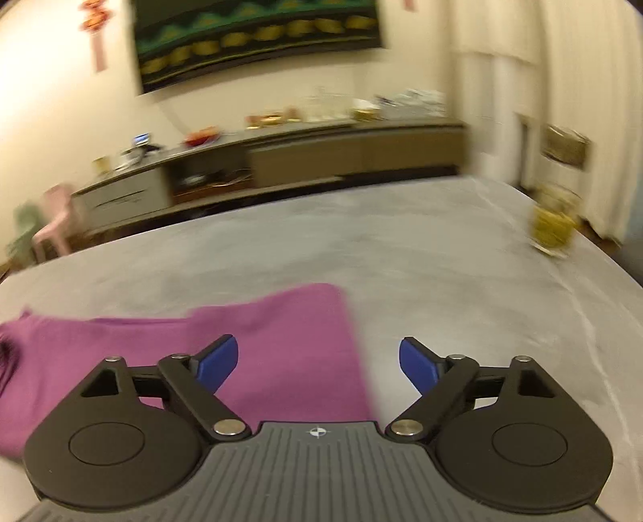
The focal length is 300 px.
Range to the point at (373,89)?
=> 1.497 metres
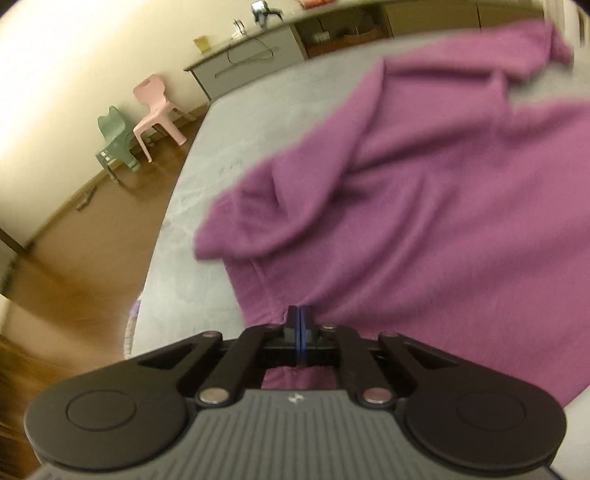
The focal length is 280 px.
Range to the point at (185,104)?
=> 1.656 metres
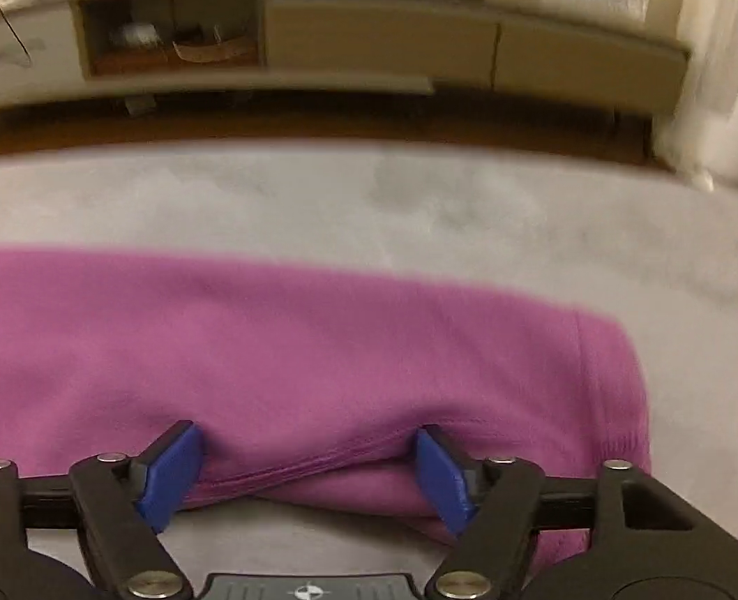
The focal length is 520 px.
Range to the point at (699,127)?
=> 1.215 metres
